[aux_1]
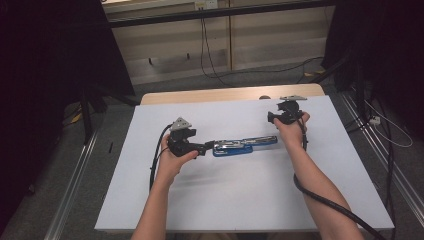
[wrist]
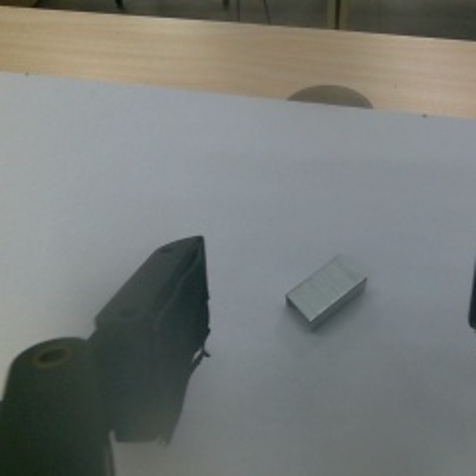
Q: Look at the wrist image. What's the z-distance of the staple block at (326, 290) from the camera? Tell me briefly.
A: The camera is separated from the staple block at (326, 290) by 13.7 centimetres.
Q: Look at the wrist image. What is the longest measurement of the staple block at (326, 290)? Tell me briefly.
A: Physically, the staple block at (326, 290) is about 2.5 centimetres in length.
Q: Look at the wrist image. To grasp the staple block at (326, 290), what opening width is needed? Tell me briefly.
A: The width across the staple block at (326, 290) works out to 1.4 centimetres.
